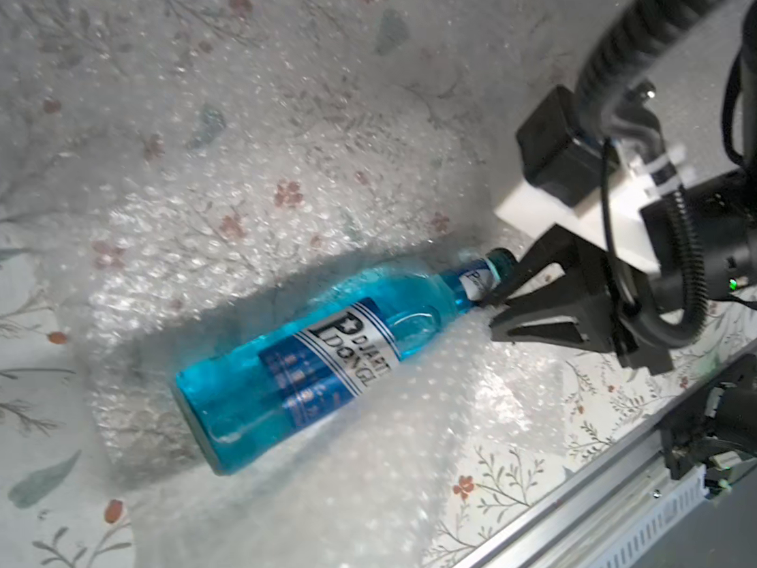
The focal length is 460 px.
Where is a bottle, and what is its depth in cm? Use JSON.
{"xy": [255, 394], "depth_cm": 21.1}
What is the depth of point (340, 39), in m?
0.275
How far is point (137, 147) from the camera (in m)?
0.226
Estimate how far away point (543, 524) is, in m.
0.401
